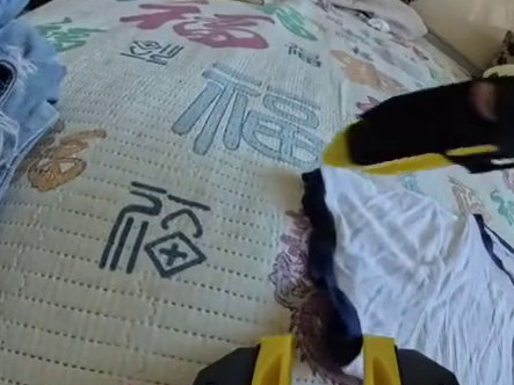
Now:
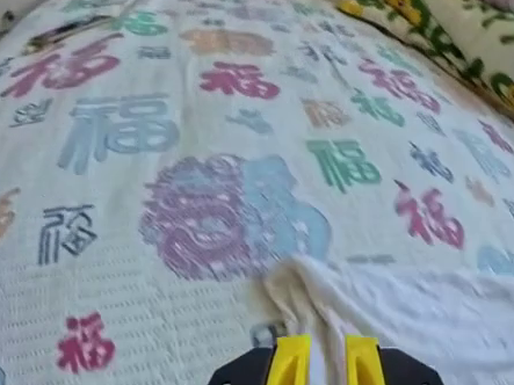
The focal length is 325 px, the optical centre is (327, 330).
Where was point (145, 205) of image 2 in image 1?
[283, 241]
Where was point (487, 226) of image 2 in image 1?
out of view
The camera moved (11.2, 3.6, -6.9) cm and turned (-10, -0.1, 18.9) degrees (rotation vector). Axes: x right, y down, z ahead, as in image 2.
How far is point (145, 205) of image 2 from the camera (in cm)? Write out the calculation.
Match in image 1: (283, 241)
Lens distortion: too large to triangulate
Depth by eye: about 24.5 cm
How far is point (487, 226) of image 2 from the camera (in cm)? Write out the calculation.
Match in image 1: out of view, so can't triangulate
Depth by eye: about 42.0 cm
